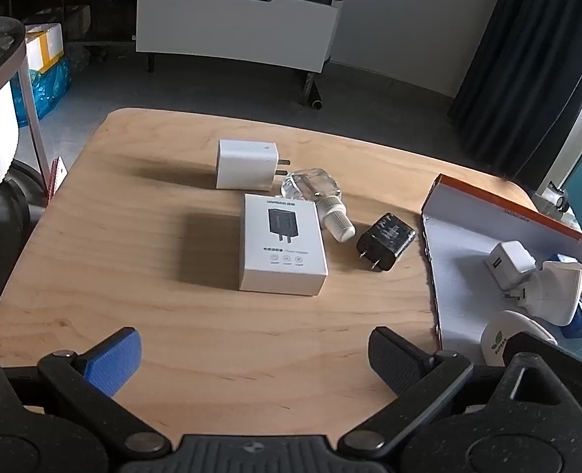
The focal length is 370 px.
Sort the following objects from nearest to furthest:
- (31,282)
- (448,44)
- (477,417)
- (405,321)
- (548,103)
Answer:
(477,417), (31,282), (405,321), (548,103), (448,44)

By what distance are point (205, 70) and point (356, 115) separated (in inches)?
22.72

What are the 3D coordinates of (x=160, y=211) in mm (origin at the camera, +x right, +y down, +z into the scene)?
(-99, -20, 271)

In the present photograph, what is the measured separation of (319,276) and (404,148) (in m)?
1.076

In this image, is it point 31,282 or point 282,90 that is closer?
point 31,282

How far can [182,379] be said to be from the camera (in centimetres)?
18.8

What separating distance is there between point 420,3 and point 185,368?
1518 mm

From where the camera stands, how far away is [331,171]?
1.173ft

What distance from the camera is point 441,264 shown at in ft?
0.983

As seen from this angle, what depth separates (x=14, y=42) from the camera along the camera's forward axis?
355 mm

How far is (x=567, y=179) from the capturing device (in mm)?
1235

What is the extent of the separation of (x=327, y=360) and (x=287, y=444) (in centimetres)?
16.6

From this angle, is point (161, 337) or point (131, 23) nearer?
point (161, 337)

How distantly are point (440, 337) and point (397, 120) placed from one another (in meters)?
1.225

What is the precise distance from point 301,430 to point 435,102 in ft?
5.350

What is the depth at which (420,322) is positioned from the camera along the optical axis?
10.03 inches

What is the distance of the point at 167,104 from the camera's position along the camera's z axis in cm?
106.3

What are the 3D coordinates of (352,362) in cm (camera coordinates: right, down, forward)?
(3.9, 7.8, 22.1)

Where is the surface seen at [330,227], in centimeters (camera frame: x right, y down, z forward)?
(3.0, -0.7, 27.8)

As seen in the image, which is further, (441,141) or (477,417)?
(441,141)

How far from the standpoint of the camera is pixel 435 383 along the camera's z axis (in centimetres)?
8.1

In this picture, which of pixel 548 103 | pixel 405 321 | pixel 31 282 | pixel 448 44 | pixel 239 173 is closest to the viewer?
pixel 31 282

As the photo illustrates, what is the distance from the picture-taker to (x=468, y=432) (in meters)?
0.059
